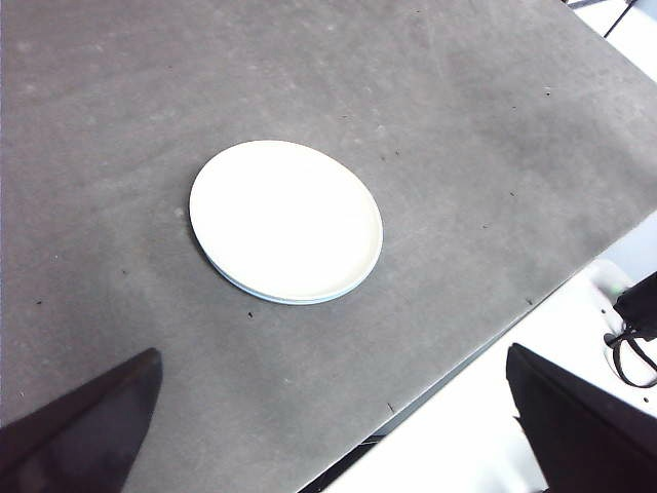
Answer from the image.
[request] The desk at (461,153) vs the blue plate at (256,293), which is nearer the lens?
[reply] the blue plate
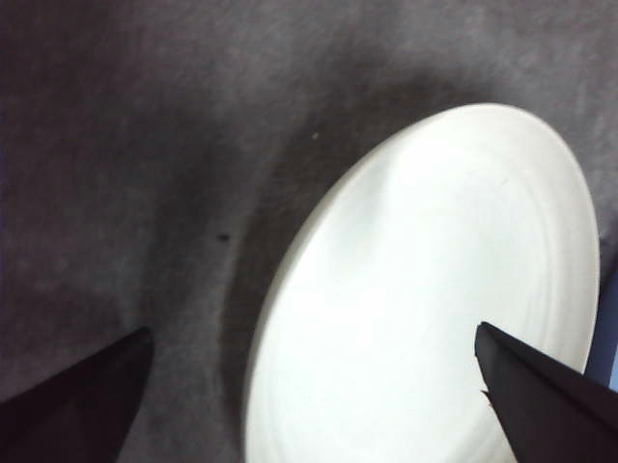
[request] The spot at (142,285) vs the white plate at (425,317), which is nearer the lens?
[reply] the spot at (142,285)
